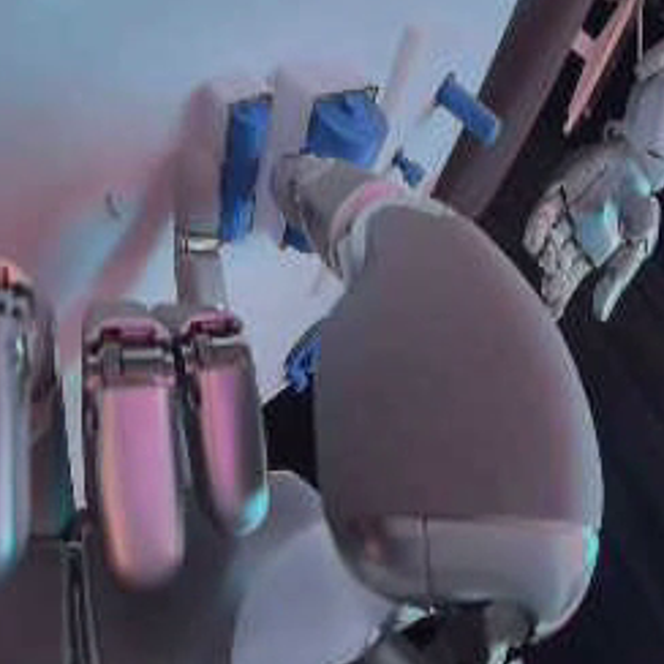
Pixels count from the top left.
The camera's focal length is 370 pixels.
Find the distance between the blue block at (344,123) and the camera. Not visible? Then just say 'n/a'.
129mm.
